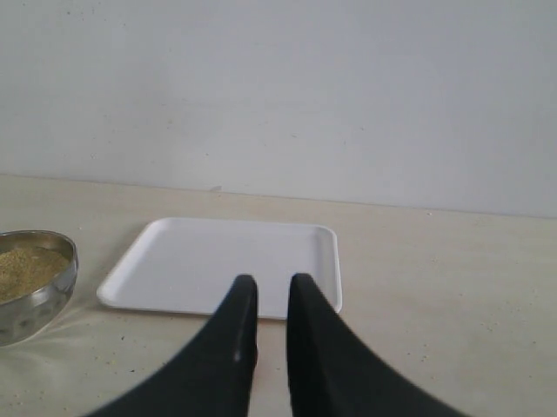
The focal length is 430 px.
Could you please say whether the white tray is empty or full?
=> Empty
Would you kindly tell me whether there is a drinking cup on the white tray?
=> No, there is no drinking cup on the white tray.
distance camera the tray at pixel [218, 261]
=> 20.8 inches
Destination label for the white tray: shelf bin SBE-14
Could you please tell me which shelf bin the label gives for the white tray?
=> SBE-14
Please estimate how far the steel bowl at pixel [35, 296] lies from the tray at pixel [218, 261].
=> 8.2 inches
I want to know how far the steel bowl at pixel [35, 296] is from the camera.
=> 14.6 inches
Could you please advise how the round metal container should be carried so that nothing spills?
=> Keep it level and steady.
